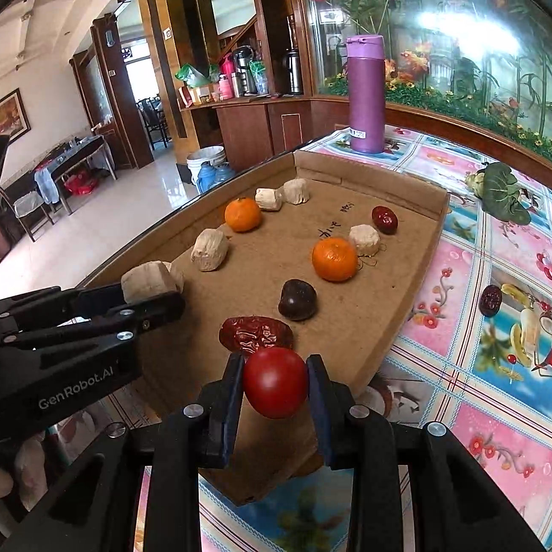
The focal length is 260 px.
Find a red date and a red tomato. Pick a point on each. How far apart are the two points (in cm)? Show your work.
Red date: pixel (255, 333), depth ≈ 14.4 cm
Red tomato: pixel (275, 382), depth ≈ 10.2 cm
Offset across the image ≈ 1.7 cm
Depth offset = 14.4 - 10.2 = 4.2 cm
Straight-line distance = sqrt(offset across the image^2 + depth offset^2) = sqrt(1.7^2 + 4.2^2) = 4.5 cm
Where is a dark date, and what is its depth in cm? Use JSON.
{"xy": [490, 299], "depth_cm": 15.0}
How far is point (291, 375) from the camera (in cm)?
10.5
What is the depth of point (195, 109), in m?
1.573
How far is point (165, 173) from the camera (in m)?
2.622
